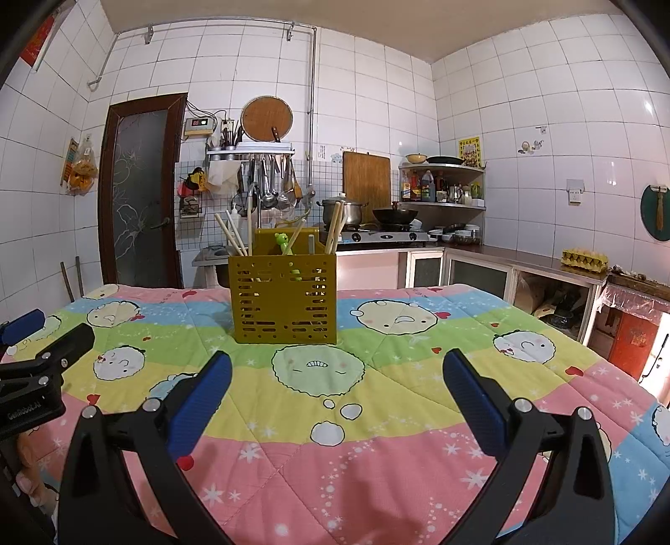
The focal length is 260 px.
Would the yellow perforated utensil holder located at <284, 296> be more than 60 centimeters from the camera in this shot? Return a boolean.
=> false
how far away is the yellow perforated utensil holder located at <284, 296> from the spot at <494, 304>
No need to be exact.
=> 40 centimeters
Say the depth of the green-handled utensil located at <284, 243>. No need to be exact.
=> 40 centimeters
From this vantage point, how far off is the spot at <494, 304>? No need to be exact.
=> 44 centimeters
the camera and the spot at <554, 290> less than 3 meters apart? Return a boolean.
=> true
